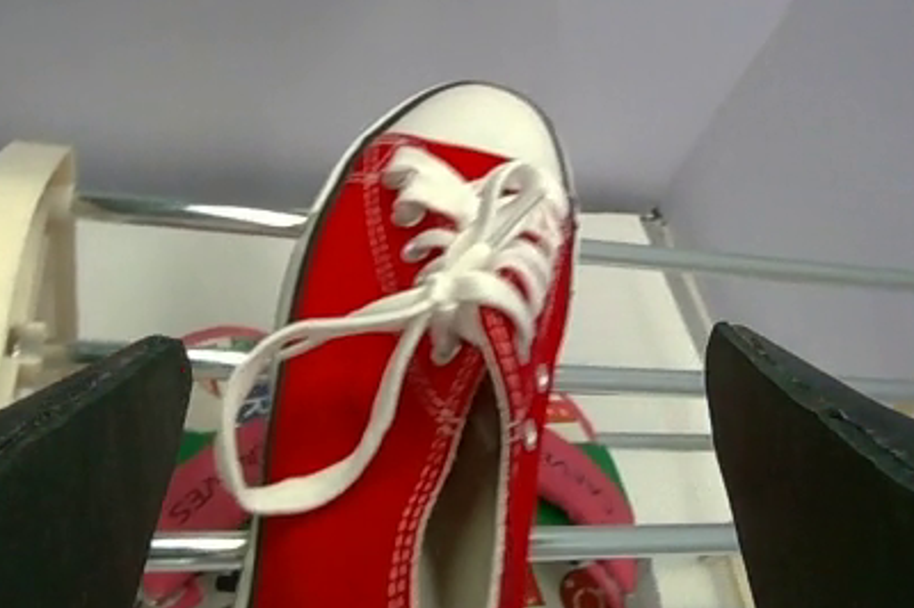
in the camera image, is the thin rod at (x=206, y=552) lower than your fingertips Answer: yes
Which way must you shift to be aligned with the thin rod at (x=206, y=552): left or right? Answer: left
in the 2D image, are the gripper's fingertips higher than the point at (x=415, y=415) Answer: yes
